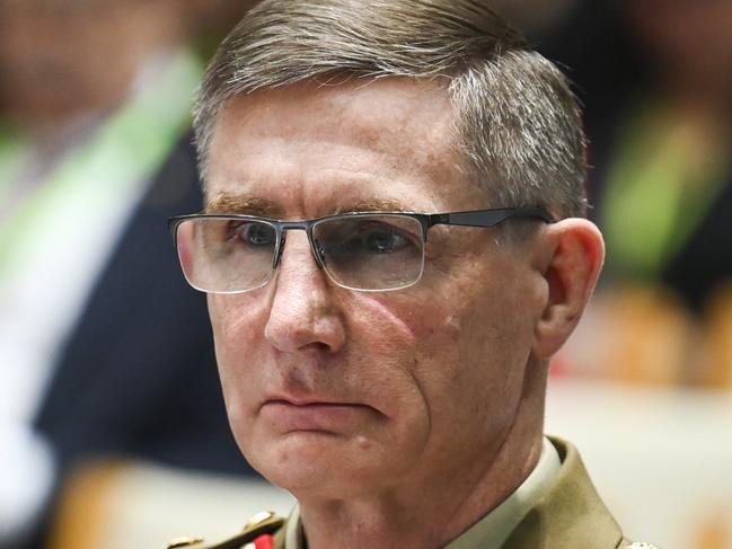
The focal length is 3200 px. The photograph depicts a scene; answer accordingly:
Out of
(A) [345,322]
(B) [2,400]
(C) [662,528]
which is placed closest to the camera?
(A) [345,322]

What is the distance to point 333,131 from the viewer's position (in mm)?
4703

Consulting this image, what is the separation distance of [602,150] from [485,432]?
527 centimetres

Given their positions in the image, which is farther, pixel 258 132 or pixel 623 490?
pixel 623 490

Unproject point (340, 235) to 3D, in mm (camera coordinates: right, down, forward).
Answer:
(-38, -58, 4687)

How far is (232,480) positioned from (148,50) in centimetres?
261

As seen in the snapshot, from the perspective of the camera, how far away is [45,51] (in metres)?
11.4

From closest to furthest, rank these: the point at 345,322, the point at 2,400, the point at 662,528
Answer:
the point at 345,322 < the point at 662,528 < the point at 2,400

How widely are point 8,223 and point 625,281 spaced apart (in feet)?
9.00

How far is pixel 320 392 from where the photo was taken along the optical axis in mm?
4637

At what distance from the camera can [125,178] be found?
10.4 m

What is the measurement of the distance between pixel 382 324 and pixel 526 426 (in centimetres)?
46

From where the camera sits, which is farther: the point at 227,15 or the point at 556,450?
the point at 227,15

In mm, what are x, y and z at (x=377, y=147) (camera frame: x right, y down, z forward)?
(16, -186, 4684)

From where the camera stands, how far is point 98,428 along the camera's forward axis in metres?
9.34

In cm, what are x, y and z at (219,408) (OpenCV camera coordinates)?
(-42, 39, 922)

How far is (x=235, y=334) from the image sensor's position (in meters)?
4.85

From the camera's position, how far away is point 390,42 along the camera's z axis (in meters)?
4.76

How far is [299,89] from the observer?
4758mm

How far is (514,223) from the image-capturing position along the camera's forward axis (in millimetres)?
4816

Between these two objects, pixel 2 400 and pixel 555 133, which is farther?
pixel 2 400

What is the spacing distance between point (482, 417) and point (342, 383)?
281mm

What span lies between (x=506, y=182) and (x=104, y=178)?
589 centimetres
